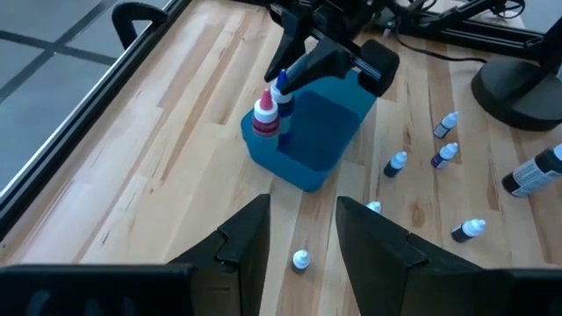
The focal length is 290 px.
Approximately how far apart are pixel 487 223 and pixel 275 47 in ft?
1.445

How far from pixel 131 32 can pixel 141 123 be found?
0.235 meters

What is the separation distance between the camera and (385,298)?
0.071 m

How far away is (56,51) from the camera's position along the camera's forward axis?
5.561ft

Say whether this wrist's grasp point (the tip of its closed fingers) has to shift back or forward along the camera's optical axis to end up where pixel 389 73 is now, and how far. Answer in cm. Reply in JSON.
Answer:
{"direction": "forward", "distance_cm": 17.9}

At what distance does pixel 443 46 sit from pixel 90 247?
684mm

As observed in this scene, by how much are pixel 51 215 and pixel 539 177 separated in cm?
60.0

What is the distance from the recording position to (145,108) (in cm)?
43.3

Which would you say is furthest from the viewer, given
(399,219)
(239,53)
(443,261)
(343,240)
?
(239,53)

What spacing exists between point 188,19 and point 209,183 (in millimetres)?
375

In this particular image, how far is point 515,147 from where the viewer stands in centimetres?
44.3

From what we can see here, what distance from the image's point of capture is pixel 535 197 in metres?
0.395

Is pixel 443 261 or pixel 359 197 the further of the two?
pixel 359 197

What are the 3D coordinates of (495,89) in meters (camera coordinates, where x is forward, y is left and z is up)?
(0.473, -0.358, 0.120)

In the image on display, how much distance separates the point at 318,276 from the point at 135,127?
325mm

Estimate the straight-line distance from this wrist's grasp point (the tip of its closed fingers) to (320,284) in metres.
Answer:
0.239

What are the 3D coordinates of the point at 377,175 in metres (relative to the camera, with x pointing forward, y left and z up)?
(0.398, -0.132, -0.021)

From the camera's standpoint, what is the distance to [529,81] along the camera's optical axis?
1.603 ft

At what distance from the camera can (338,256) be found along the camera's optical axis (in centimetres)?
33.3

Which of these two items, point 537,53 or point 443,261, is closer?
point 443,261

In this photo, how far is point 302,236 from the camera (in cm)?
34.3

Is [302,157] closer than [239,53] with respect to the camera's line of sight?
Yes

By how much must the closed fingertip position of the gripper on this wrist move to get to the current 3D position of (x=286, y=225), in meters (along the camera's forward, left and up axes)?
(0.240, 0.006, -0.060)

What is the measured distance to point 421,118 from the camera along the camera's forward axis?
1.514 feet

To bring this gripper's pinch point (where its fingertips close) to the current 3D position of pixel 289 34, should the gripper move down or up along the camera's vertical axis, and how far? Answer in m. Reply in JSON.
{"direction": "up", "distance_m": 0.162}

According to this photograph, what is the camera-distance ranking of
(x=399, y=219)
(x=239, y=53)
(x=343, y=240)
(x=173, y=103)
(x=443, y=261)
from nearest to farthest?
1. (x=443, y=261)
2. (x=343, y=240)
3. (x=399, y=219)
4. (x=173, y=103)
5. (x=239, y=53)

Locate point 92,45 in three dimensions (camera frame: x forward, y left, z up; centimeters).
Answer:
(175.0, 118.4, 71.7)
